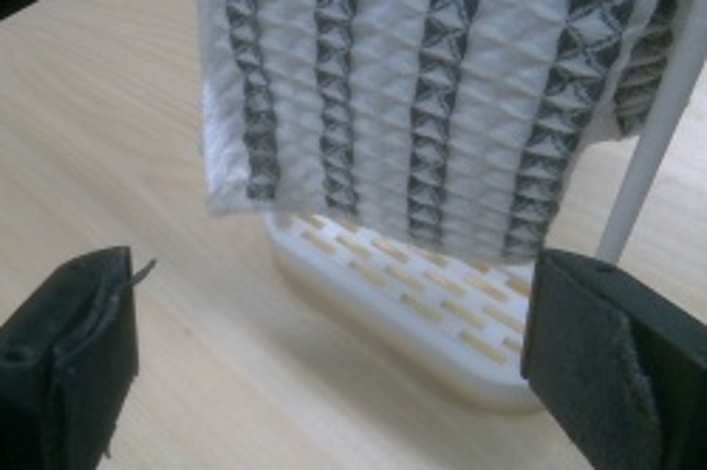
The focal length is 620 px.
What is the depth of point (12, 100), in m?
0.461
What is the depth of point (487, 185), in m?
0.197
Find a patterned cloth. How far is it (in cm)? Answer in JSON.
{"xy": [439, 38], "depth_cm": 16.8}
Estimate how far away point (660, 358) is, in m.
0.069
